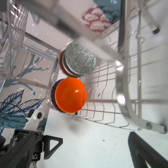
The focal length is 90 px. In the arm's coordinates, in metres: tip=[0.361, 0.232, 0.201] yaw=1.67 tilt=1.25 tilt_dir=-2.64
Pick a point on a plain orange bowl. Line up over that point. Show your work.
Plain orange bowl: at (70, 95)
Spot straight below the gripper: (151, 142)
Offset right in the picture ≈ -0.181 m
Offset up in the picture ≈ 0.146 m
Picture right, in the arm's axes = (cos(yaw), sin(yaw)) = (cos(1.67), sin(1.67)) = (-0.099, 0.995)
Picture up, in the arm's axes = (-sin(yaw), cos(yaw)) = (-0.995, -0.099)
Move = offset right · picture right + offset up · picture up = -0.181 · (-0.099, 0.995) + 0.146 · (-0.995, -0.099) = (-0.127, -0.195) m
Target = tip + move = (0.361, 0.232) + (-0.127, -0.195) = (0.234, 0.037) m
Distance to move = √((-0.127)² + (-0.195)²) = 0.233 m
Already lined up (within 0.02 m)? 0.233 ≥ 0.02, so no
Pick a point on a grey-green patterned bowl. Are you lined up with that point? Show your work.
Grey-green patterned bowl: at (79, 59)
Spot straight below the gripper: (151, 142)
Offset right in the picture ≈ -0.125 m
Offset up in the picture ≈ 0.271 m
Picture right, in the arm's axes = (cos(yaw), sin(yaw)) = (cos(1.67), sin(1.67)) = (-0.099, 0.995)
Picture up, in the arm's axes = (-sin(yaw), cos(yaw)) = (-0.995, -0.099)
Move = offset right · picture right + offset up · picture up = -0.125 · (-0.099, 0.995) + 0.271 · (-0.995, -0.099) = (-0.257, -0.151) m
Target = tip + move = (0.361, 0.232) + (-0.257, -0.151) = (0.104, 0.081) m
Distance to move = √((-0.257)² + (-0.151)²) = 0.298 m
Lined up (within 0.02 m)? 0.298 ≥ 0.02, so no
